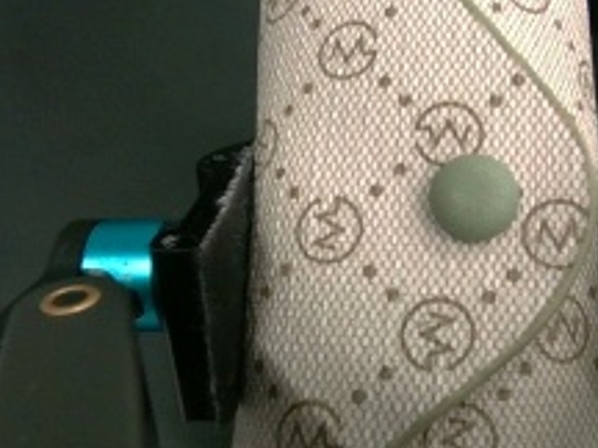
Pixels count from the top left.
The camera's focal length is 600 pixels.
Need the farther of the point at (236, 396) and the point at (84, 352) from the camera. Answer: The point at (236, 396).
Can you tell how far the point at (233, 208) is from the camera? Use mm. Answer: 82 mm.
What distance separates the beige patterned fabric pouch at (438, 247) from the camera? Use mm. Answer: 75 mm.
